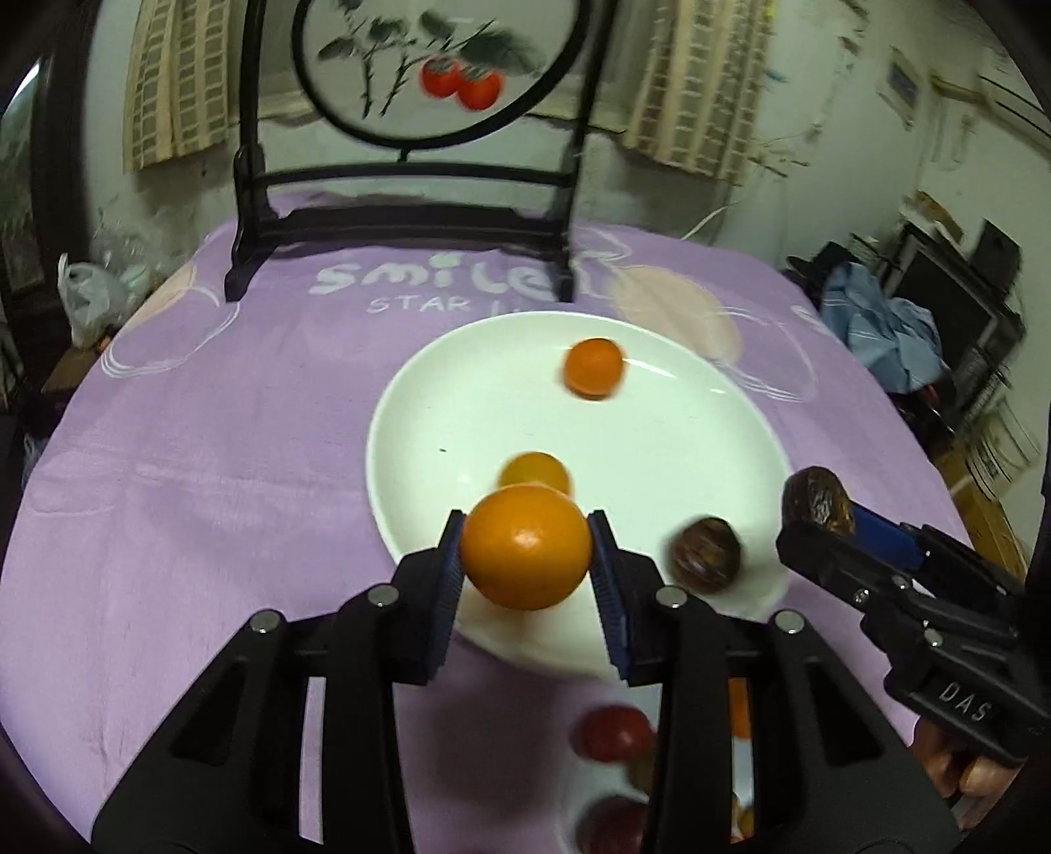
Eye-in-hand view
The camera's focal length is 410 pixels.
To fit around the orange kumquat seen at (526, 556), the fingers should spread 1.4 inches.
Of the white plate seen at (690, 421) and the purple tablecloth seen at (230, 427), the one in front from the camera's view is the purple tablecloth.
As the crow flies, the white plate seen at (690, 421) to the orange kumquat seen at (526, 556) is 8.9 inches.
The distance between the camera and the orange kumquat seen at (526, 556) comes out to 3.6 inches.
